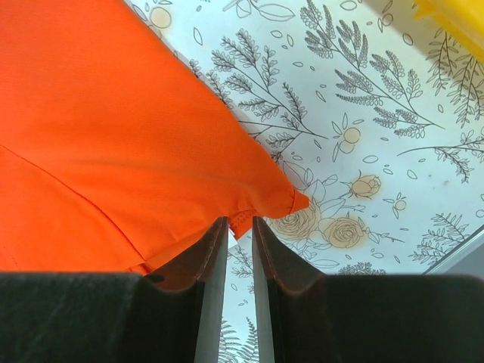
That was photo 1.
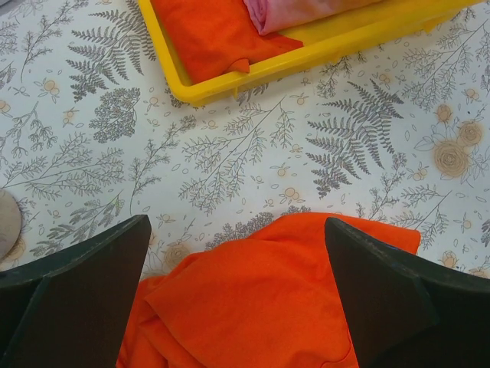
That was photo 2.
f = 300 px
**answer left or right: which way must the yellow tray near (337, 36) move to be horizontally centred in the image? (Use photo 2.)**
Left.

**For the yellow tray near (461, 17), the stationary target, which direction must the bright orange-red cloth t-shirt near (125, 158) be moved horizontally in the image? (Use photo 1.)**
Right.

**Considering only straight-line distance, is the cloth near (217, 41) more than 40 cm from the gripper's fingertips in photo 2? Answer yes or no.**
No.

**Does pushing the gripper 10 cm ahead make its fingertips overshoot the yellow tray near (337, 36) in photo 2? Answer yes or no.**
No.

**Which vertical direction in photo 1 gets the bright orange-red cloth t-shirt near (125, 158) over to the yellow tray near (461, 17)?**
Up.

